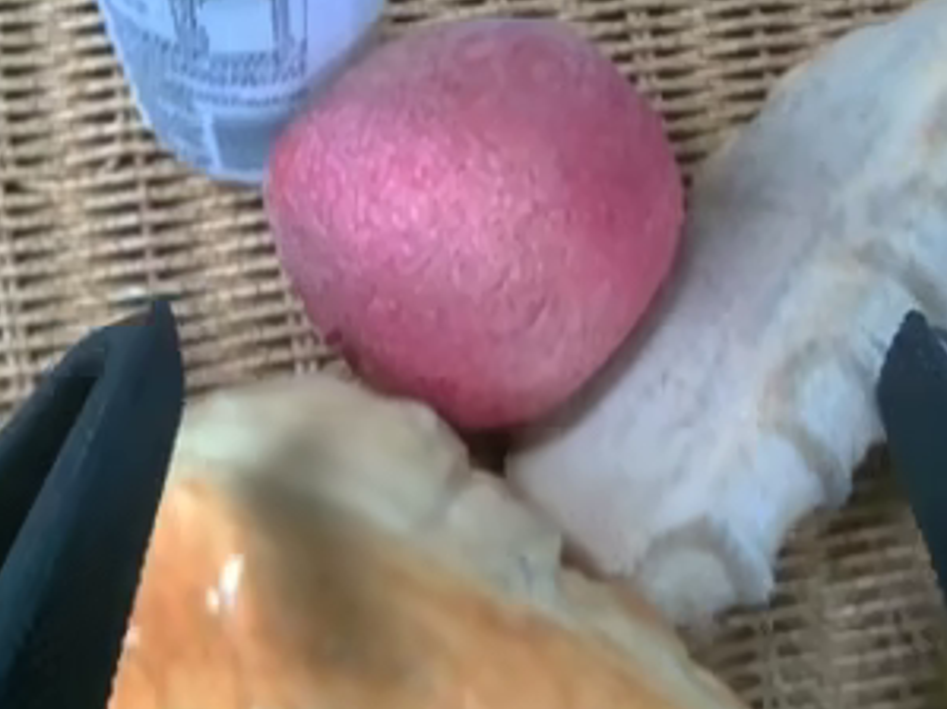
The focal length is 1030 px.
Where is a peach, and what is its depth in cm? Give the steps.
Location: (476, 188)
Edge pixels: (333, 346), (625, 83)
Apparent span = sqrt((625 - 333)^2 + (346 - 83)^2) = 393 px
Physical span ≈ 6.4 cm
Distance from the camera = focal length * physical span / apparent span = 1030 * 6.4 / 393 = 16.8 cm
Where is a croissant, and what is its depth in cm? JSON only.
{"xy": [872, 194], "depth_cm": 17.6}
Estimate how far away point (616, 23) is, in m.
0.245
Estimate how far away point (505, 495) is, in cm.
16.5
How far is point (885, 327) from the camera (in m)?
0.173
